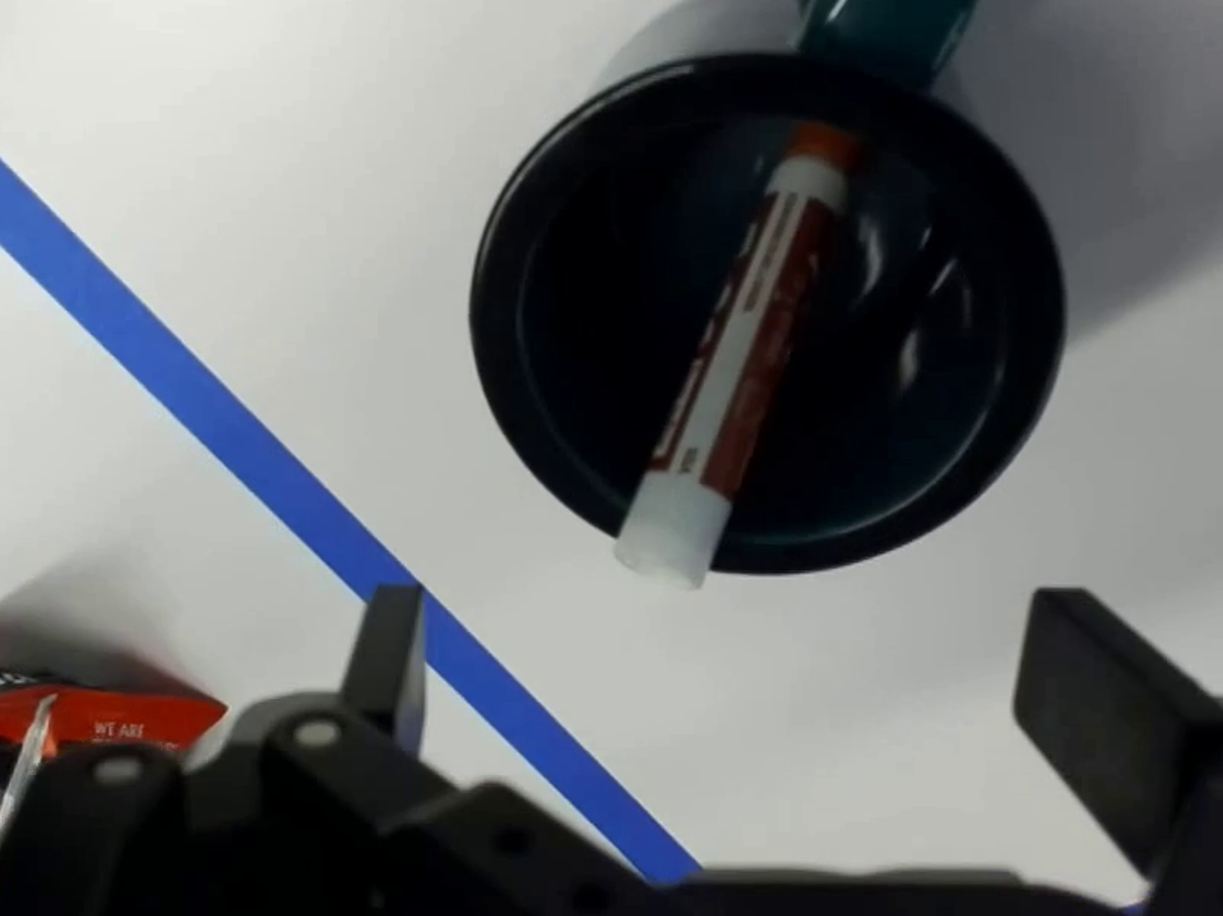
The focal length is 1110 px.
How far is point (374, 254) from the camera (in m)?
0.314
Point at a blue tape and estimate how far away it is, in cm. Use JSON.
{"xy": [217, 422], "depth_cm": 36.0}
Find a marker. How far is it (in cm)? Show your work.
Location: (742, 345)
Edges: (704, 336), (784, 369)
Span in pixels = √((784 − 704)² + (369 − 336)²) = 87 px
Real span ≈ 1.7 cm
Distance from the camera = focal length × real span / span in pixels = 1110 × 1.7 / 87 = 21.7 cm
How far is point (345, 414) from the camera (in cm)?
34.7
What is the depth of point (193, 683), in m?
0.435
